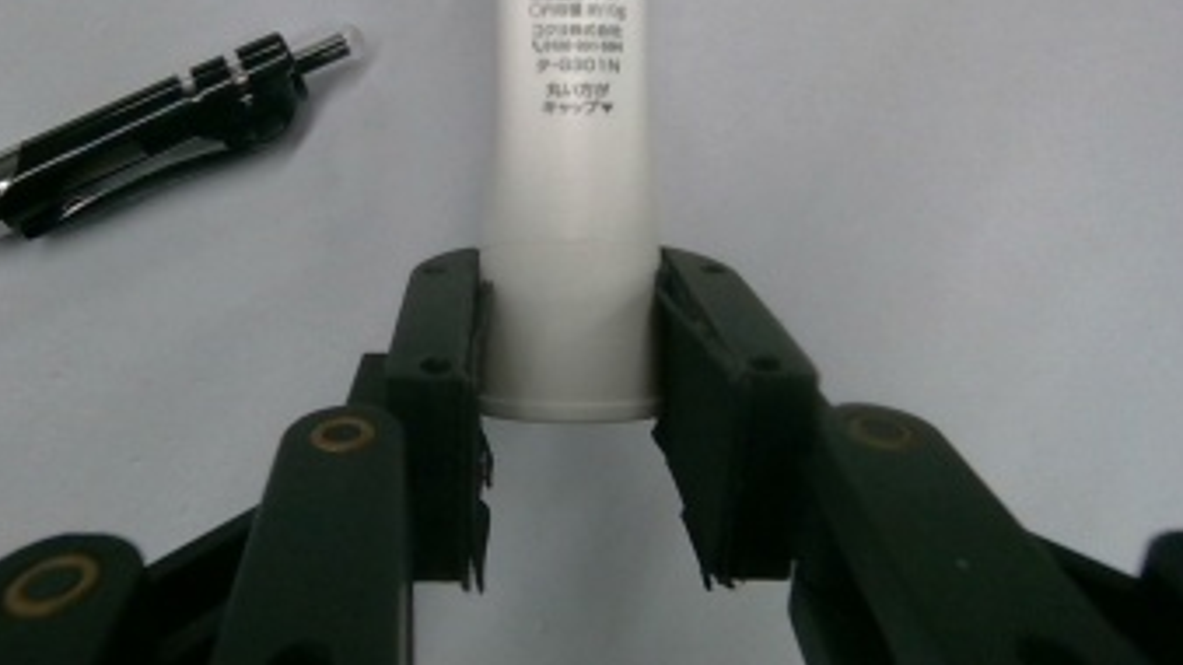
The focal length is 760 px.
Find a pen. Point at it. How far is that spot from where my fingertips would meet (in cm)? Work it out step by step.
Where the fingertips would meet: at (555, 320), depth ≈ 11.4 cm
Pen: at (47, 180), depth ≈ 11.5 cm
Ahead = object depth − fingertip depth = 11.5 − 11.4 = 0.1 cm
Right of the fingertips ≈ -7.7 cm
Down from the fingertips ≈ -2.1 cm
Total distance = √(ahead² + right² + down²) = √(0.1² + (-7.7)² + (-2.1)²) = 8.0 cm
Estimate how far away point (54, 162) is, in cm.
11.4
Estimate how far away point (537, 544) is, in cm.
12.6
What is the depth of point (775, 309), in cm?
13.5
